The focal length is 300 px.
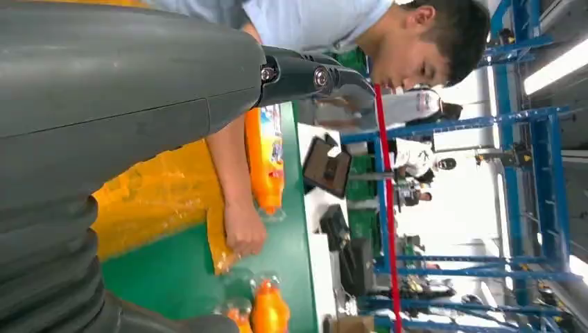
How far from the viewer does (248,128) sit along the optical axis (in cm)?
54.2

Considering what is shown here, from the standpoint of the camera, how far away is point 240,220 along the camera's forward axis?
486 millimetres
